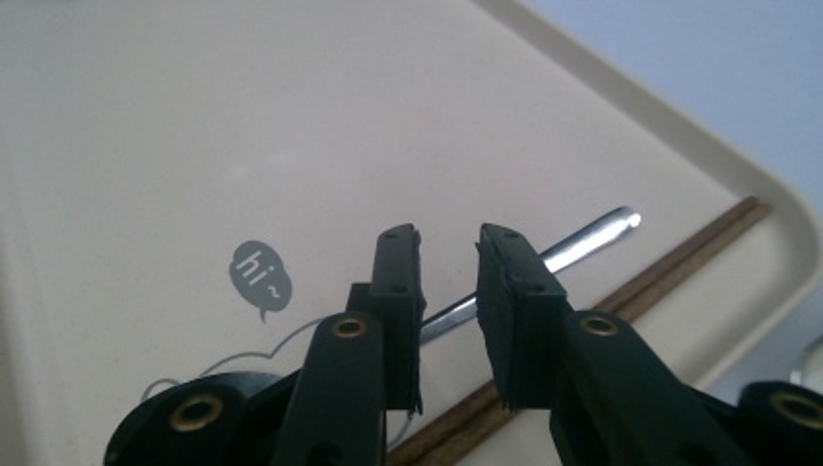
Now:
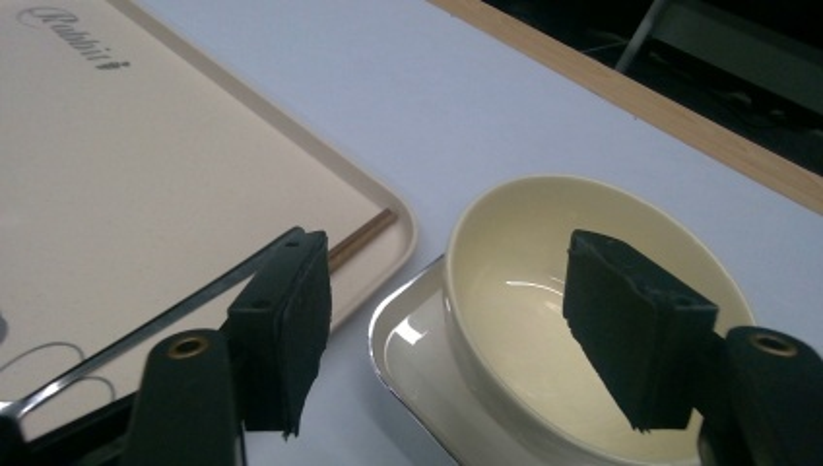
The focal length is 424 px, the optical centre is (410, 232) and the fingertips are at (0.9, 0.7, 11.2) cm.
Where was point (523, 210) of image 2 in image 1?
out of view
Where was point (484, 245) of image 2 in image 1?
out of view
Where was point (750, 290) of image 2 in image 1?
out of view
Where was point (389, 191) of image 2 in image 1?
[752, 164]
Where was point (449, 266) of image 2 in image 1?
out of view
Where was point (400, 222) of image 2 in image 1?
[775, 218]
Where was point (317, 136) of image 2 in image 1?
[639, 89]
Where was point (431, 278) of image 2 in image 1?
out of view
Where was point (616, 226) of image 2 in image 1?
out of view
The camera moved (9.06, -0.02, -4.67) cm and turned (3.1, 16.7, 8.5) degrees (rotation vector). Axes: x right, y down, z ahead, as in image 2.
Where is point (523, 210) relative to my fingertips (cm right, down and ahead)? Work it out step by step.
In image 1: out of view, so can't triangulate
Depth ≈ 19.6 cm
Right of the camera = (x − centre x) × depth / focal length = (523 − 410) × 19.6 / 424 = 5.2 cm
Down from the camera = (y − centre y) × depth / focal length = (210 − 232) × 19.6 / 424 = -1.0 cm
From the fingertips = (right, down, depth) − fingertips = (5.2, -1.0, 19.6) − (0.9, 0.7, 11.2) = (4.3, -1.7, 8.4) cm
Between the fingers? no
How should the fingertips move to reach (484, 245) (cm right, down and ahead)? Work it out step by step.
In image 1: out of view, so can't triangulate
Depth ≈ 19.3 cm
Right of the camera = (x − centre x) × depth / focal length = (484 − 410) × 19.3 / 424 = 3.4 cm
Down from the camera = (y − centre y) × depth / focal length = (245 − 232) × 19.3 / 424 = 0.6 cm
From the fingertips = (right, down, depth) − fingertips = (3.4, 0.6, 19.3) − (0.9, 0.7, 11.2) = (2.5, -0.1, 8.1) cm
Between the fingers? no
